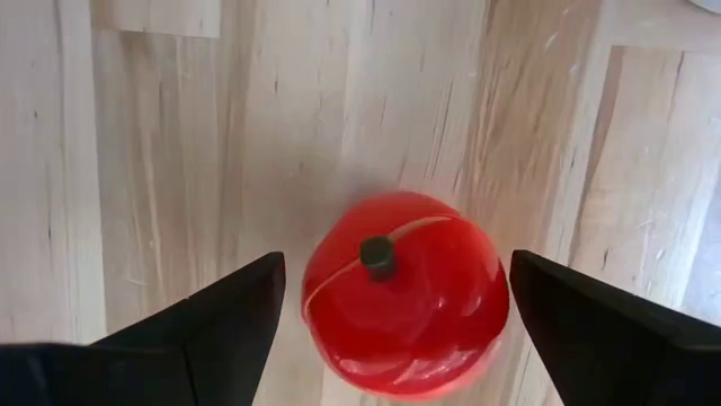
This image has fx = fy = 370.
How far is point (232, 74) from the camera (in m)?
0.127
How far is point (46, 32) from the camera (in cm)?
12.5
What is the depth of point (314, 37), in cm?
12.4
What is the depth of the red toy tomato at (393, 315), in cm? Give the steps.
Physical size ~ 5.4 cm
Endpoints: (347, 381), (463, 218)
Size in pixels = sqrt((463 - 347)**2 + (381 - 218)**2) = 200 px
Distance from the camera = focal length * physical size / size in pixels = 370 * 5.4 / 200 = 10.0 cm
